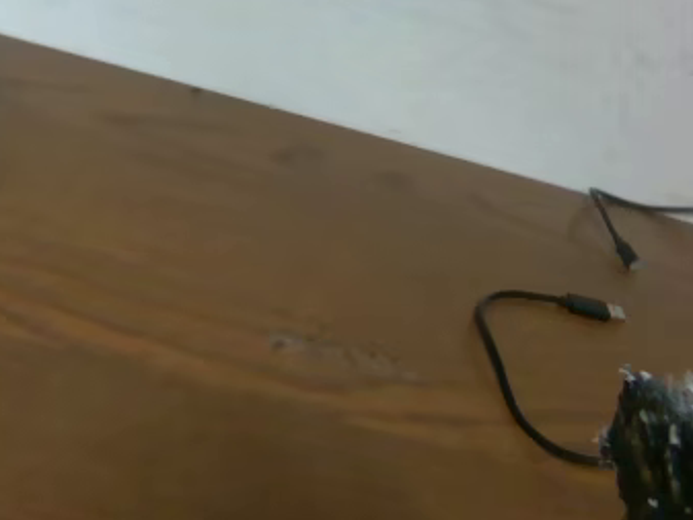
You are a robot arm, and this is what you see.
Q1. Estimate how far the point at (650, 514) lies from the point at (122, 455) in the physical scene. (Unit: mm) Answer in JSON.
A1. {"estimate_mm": 233}

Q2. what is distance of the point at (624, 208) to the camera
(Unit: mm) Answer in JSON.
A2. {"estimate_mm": 659}

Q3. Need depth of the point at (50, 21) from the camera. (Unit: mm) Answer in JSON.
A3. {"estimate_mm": 560}

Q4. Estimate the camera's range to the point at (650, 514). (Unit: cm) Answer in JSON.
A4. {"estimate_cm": 9.5}

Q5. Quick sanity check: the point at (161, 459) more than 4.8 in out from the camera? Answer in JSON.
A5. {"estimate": true}

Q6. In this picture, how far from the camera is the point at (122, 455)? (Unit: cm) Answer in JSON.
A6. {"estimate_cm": 27.8}

